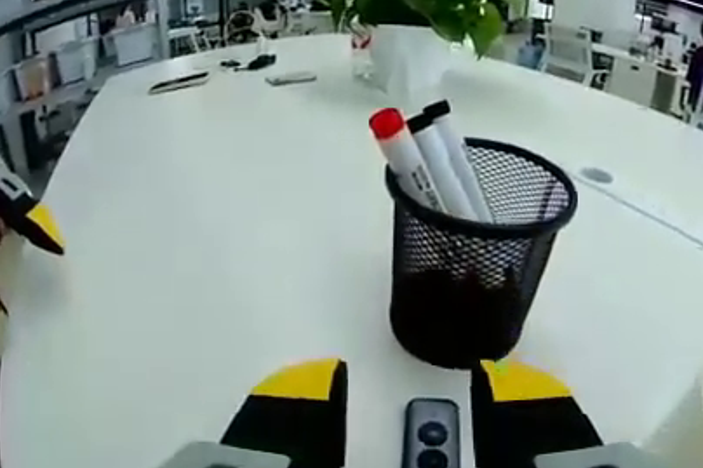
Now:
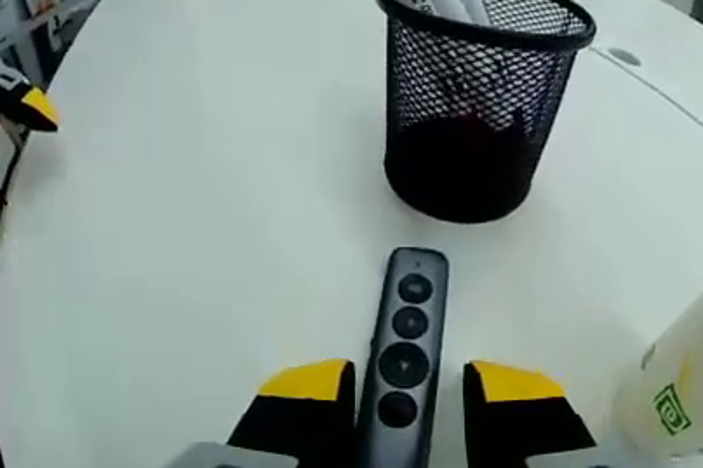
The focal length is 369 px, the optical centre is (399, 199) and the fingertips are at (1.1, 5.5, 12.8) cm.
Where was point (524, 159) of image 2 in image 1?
[517, 314]
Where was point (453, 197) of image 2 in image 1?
[454, 347]
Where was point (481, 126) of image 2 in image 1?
[478, 286]
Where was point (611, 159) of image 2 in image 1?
[594, 286]
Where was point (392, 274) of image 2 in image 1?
[411, 421]
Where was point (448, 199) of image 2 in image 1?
[448, 348]
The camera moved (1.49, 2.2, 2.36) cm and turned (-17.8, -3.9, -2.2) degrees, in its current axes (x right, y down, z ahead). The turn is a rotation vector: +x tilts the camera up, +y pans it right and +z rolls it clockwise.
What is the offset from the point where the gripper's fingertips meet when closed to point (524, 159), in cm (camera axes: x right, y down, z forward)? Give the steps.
In image 1: (517, 314)
Lens distortion: too large to triangulate
Estimated depth: about 15.0 cm
Right of the camera: about 5.3 cm
Down from the camera: about -1.7 cm
Offset = (right, down, depth) - fingertips = (5.3, -1.7, 15.0) - (1.1, 5.5, 12.8) = (4.2, -7.2, 2.2) cm
Would the fingertips close on that exact spot? no
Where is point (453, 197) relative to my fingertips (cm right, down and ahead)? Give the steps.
In image 1: (454, 347)
Lens distortion: too large to triangulate
Estimated depth: about 16.4 cm
Right of the camera = (x - centre x) * depth / focal length = (453 - 399) * 16.4 / 369 = 2.4 cm
Down from the camera = (y - centre y) * depth / focal length = (197 - 199) * 16.4 / 369 = -0.1 cm
Offset = (right, down, depth) - fingertips = (2.4, -0.1, 16.4) - (1.1, 5.5, 12.8) = (1.3, -5.6, 3.6) cm
Would the fingertips close on that exact spot? no
